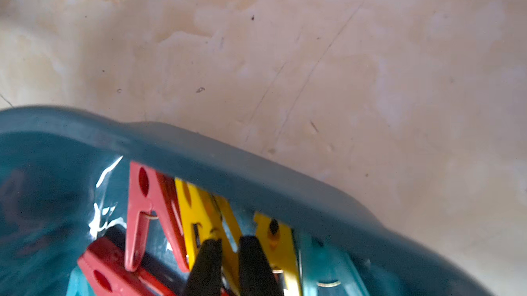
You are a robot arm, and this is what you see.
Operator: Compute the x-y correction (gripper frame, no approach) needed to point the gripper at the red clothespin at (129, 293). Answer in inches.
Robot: Left 1.9 inches / down 1.4 inches.
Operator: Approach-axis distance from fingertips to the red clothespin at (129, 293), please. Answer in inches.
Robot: Approx. 0.4 inches.
